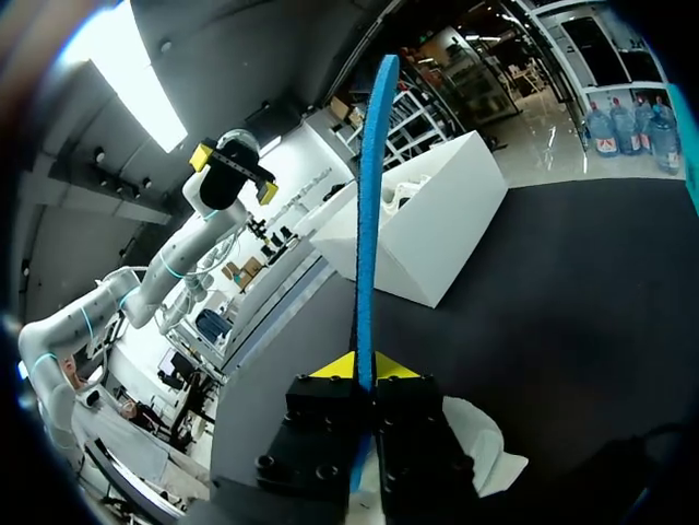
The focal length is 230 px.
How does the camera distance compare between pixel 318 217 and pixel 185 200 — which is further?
pixel 185 200

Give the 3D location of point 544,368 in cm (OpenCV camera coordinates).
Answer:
(16.3, 9.0, 14.8)

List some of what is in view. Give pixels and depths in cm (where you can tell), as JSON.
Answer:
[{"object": "insole", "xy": [369, 208], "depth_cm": 7.5}, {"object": "white shoebox", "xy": [431, 230], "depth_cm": 29.5}, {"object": "shoe", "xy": [481, 438]}]

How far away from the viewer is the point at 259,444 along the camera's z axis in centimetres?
31.4

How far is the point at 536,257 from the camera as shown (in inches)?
9.41

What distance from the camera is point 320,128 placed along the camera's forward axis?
13.818ft

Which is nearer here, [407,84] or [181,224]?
[407,84]

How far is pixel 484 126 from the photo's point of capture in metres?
3.743

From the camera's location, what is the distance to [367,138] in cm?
7.2

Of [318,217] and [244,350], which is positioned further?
[318,217]

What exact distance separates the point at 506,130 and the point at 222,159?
437.6cm

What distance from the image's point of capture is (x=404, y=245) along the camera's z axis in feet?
0.912

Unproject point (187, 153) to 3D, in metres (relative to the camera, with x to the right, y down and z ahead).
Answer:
(-3.179, -2.053, 2.759)

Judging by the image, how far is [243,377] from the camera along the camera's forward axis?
2.063 feet

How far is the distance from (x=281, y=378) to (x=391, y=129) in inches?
147.45

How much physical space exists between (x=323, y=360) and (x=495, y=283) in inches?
12.87

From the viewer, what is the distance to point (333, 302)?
57.4 centimetres

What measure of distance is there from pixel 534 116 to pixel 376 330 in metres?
4.683
